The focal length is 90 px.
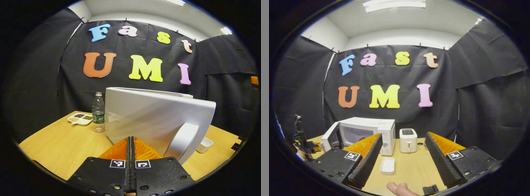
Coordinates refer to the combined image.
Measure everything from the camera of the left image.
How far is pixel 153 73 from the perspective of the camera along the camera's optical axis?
0.810m

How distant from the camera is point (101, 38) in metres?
0.683

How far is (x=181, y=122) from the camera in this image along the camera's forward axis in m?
0.111

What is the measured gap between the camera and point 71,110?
0.684m

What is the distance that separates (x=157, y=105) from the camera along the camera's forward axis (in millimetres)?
144

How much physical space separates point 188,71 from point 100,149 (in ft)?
3.676

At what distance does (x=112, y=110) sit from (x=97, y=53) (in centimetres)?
73.2

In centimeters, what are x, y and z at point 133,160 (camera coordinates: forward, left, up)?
(6.9, -0.2, -7.4)

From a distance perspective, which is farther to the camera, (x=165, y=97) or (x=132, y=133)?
(x=132, y=133)

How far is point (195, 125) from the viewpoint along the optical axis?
0.307 ft

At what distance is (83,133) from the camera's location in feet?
1.103

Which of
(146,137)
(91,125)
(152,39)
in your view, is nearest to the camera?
(146,137)

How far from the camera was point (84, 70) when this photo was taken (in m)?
0.680

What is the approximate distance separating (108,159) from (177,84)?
933mm

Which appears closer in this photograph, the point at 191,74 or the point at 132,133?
the point at 132,133

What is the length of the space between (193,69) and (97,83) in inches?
43.97

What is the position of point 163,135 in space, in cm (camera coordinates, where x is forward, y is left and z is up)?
(13.1, -5.7, -7.5)
